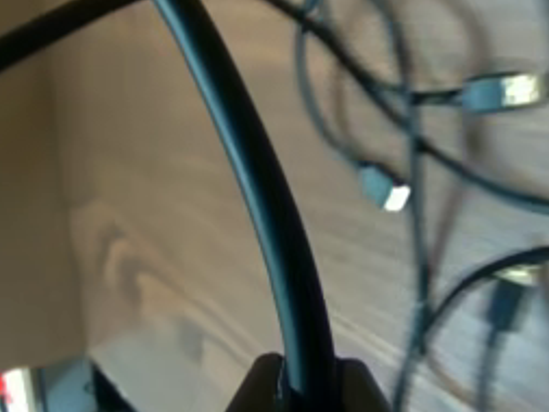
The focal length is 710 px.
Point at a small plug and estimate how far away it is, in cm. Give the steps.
Location: (382, 187)
Edges: (361, 165), (403, 206)
Apparent size = √((403 − 361)² + (206 − 165)²) = 59 px
Real size ≈ 2.9 cm
Distance from the camera = focal length × real size / apparent size = 710 × 2.9 / 59 = 34.9 cm
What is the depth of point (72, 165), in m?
0.77
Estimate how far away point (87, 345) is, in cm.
87.1
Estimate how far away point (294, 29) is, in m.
0.38
